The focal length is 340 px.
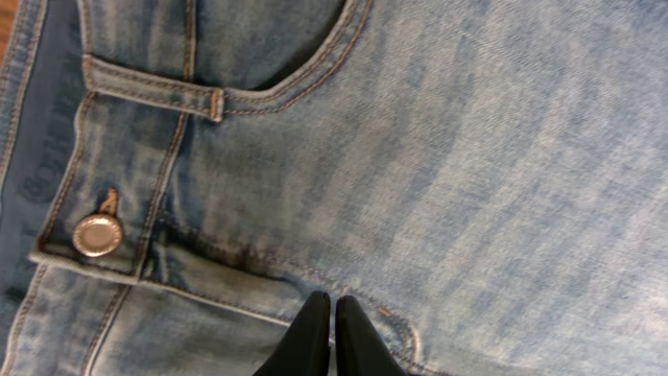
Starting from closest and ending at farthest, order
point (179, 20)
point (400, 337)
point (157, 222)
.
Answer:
point (179, 20), point (157, 222), point (400, 337)

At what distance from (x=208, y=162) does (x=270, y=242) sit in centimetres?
4.9

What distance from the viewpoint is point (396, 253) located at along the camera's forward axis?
0.564 ft

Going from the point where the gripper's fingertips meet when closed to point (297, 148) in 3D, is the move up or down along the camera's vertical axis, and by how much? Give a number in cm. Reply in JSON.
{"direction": "up", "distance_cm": 5.2}

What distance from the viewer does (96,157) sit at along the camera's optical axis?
0.500 ft

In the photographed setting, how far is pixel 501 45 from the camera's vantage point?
0.141 meters

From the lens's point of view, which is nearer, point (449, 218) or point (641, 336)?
point (449, 218)

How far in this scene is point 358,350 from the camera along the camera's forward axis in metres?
0.063

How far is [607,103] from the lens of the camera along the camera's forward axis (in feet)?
0.490

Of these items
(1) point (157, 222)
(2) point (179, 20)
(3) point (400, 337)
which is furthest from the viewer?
(3) point (400, 337)

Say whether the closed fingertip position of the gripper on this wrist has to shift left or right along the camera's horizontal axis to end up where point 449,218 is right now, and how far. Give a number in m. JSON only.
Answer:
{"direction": "right", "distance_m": 0.056}

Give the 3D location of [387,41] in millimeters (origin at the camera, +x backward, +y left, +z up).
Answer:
(-140, -21, 61)

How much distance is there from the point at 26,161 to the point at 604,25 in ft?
0.844

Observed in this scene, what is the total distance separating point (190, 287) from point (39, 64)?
117 millimetres

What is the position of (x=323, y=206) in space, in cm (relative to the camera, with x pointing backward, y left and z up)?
(-16.3, 0.7, -0.8)

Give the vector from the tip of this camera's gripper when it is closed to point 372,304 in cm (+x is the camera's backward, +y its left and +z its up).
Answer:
(-8.6, -2.0, -2.8)

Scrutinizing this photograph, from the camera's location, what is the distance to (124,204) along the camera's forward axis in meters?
0.159

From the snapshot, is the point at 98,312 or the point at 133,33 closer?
the point at 133,33

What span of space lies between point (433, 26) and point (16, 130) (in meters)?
0.187

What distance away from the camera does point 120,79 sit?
14.3cm

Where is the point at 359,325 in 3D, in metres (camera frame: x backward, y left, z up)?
(-0.073, -0.005, -0.029)

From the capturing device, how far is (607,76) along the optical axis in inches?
5.75

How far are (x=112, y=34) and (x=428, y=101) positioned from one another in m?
0.135

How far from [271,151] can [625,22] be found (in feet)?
0.521

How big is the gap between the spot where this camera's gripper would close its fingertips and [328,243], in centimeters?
7.5

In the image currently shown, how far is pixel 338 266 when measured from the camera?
0.570 feet

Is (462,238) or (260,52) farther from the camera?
(462,238)
